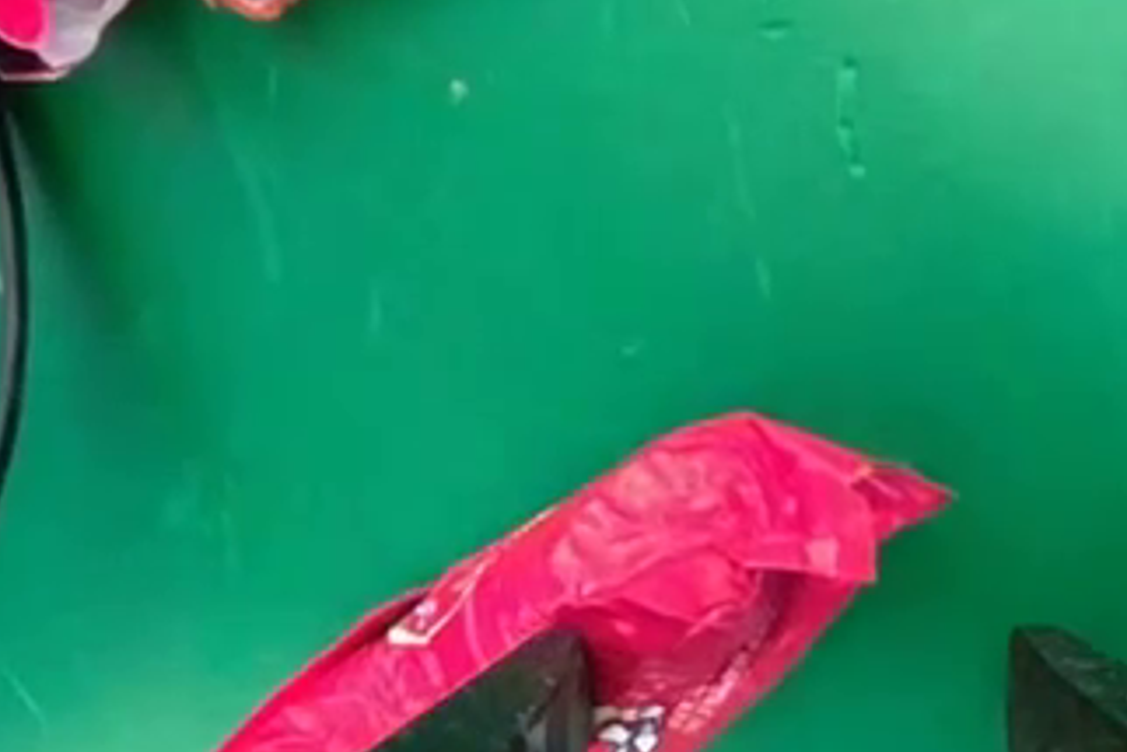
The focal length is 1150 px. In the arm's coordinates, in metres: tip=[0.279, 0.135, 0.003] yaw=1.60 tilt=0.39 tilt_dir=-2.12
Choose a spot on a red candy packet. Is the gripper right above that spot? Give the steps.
Red candy packet: pixel (705, 561)
Spot straight below the gripper: (823, 669)
Error right in the picture ≈ -0.007 m
Error up in the picture ≈ 0.014 m
Picture right, in the arm's axes = (cos(yaw), sin(yaw)) = (cos(1.60), sin(1.60)) = (-0.029, 1.000)
Picture up, in the arm's axes = (-sin(yaw), cos(yaw)) = (-1.000, -0.029)
Move = error right · picture right + error up · picture up = -0.007 · (-0.029, 1.000) + 0.014 · (-1.000, -0.029) = (-0.014, -0.007) m
Goal = tip + move = (0.279, 0.135) + (-0.014, -0.007) = (0.265, 0.128) m
Distance to move = √((-0.014)² + (-0.007)²) = 0.016 m
Lined up (within 0.02 m)? 0.016 < 0.02, so yes
